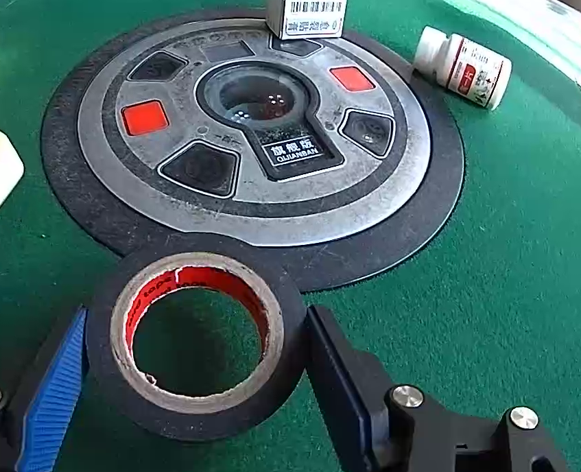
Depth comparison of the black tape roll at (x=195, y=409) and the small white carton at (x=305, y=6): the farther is the small white carton.
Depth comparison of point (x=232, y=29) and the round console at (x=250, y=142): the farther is point (x=232, y=29).
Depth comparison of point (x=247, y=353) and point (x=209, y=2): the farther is point (x=209, y=2).
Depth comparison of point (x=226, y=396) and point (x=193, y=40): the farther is point (x=193, y=40).
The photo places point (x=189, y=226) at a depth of 166 mm.
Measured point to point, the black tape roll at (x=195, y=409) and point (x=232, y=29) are 251 mm apart.
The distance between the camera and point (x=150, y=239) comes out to 160 mm.
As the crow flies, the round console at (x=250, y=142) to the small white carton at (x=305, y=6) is 116 mm.
